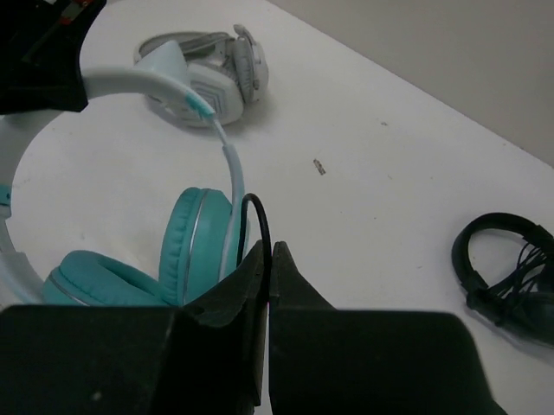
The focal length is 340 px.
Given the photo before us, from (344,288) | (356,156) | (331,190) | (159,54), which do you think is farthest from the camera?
(356,156)

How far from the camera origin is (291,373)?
30 mm

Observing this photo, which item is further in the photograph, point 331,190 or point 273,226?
point 331,190

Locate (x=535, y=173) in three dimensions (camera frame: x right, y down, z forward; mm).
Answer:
(444, -56, 595)

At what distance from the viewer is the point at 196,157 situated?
0.501 metres

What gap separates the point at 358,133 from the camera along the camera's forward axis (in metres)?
0.580

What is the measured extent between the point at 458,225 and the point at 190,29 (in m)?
0.605

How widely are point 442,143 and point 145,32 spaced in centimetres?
58.6

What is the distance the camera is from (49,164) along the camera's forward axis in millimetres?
457

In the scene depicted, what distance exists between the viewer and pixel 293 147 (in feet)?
1.771

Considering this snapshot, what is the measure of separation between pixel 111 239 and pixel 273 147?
0.264m

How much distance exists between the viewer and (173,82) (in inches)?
9.71

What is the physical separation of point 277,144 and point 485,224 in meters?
0.326

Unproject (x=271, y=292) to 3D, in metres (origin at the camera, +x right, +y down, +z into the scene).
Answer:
(-0.003, 0.023, 0.088)

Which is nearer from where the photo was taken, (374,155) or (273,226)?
(273,226)

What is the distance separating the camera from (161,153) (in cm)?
49.5

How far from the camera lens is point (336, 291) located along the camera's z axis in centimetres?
42.4
